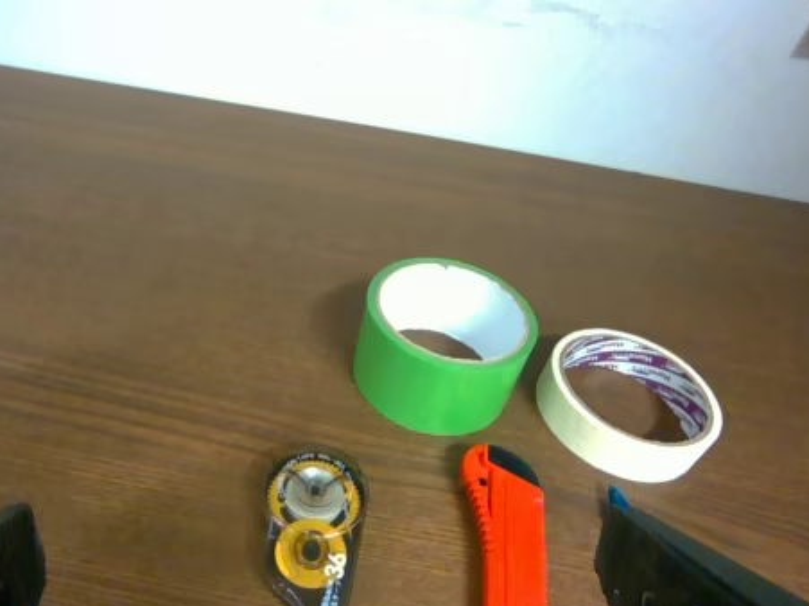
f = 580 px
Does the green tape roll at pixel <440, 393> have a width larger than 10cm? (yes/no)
no
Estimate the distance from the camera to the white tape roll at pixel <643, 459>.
around 28.4cm
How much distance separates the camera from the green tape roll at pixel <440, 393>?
around 28.0cm
